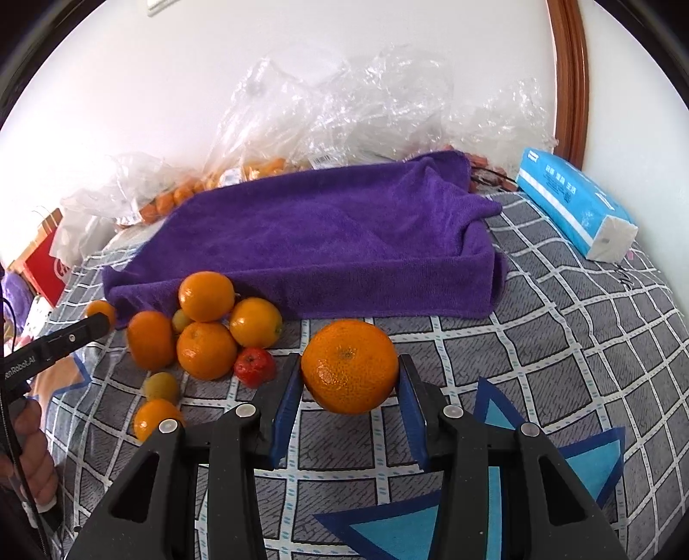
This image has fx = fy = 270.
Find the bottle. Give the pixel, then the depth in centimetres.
No bottle in view, so I can't say.
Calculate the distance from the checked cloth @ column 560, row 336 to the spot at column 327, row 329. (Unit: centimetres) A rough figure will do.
14 centimetres.
